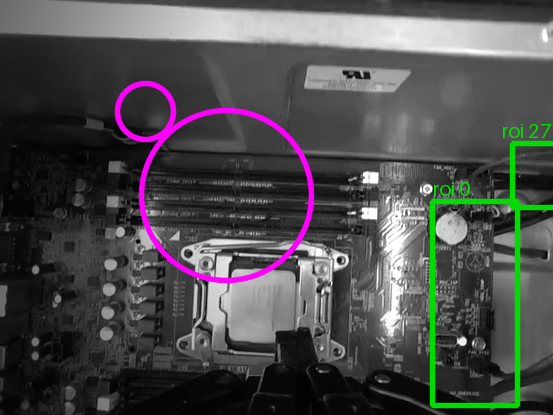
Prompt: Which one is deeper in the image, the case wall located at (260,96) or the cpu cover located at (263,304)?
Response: the cpu cover

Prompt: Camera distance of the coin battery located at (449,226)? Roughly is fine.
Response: roughly 0.21 metres

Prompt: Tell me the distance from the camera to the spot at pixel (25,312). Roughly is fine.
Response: roughly 0.20 metres

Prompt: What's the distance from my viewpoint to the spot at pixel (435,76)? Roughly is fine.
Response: roughly 0.10 metres

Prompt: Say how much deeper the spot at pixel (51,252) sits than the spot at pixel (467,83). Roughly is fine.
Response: roughly 0.11 metres

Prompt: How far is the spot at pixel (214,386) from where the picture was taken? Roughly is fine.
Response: roughly 0.10 metres

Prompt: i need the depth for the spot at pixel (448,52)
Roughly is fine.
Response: roughly 0.07 metres

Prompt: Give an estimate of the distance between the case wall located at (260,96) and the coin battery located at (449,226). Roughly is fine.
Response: roughly 0.15 metres

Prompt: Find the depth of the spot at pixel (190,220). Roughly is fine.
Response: roughly 0.21 metres

